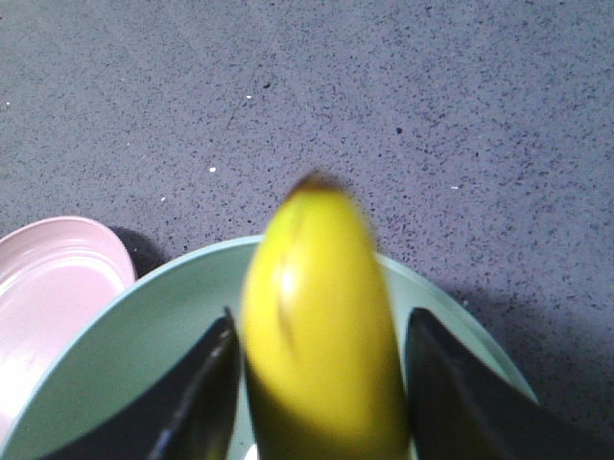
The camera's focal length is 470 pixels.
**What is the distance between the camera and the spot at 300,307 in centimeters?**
10.3

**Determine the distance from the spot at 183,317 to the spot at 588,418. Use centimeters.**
17.8

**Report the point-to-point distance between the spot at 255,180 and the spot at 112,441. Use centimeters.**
27.7

